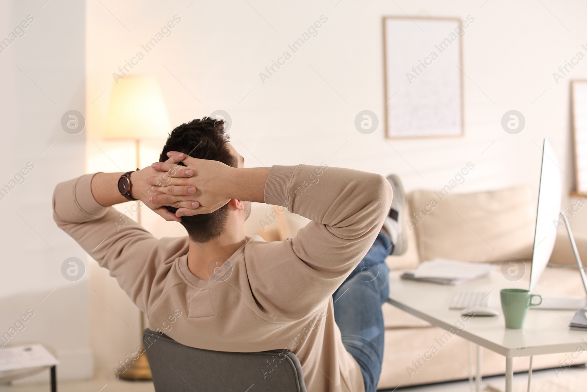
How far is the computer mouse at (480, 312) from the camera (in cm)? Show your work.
Edge pixels: (461, 312), (498, 312)
Physical size ≈ 10.9 cm
Size in the image = 498 − 461 = 37 px
Focal length ≈ 460 px
Depth = focal length × physical size ÷ size in the image = 460 × 10.9 ÷ 37 = 135.5 cm
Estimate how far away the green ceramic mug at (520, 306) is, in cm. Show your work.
Edge pixels: (500, 300), (542, 300)
Physical size ≈ 10.9 cm
Size in the image = 542 − 500 = 42 px
Depth = focal length × physical size ÷ size in the image = 460 × 10.9 ÷ 42 = 119.4 cm
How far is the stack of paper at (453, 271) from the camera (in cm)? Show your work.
Edge pixels: (401, 276), (494, 267)
Physical size ≈ 38.5 cm
Size in the image = √((494 − 401)² + (276 − 267)²) = 93 px
Depth = focal length × physical size ÷ size in the image = 460 × 38.5 ÷ 93 = 190.4 cm
